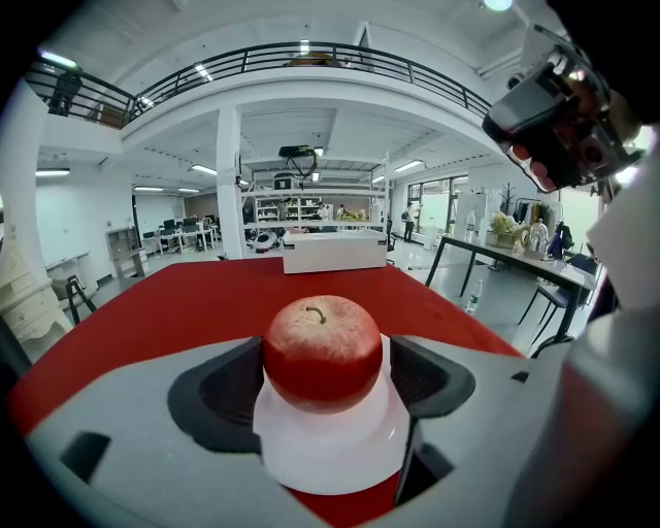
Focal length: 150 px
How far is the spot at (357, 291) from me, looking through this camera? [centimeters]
It's roughly 27.7 centimeters from the lens.
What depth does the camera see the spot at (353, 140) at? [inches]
The camera is 124.7 inches from the spot at (353, 140).
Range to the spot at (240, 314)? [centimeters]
Roughly 20.8 centimeters from the viewpoint.
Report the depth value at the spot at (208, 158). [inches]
Somewhere near 127.6 inches.
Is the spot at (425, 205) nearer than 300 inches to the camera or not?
Yes.
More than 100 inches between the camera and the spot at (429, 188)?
Yes.
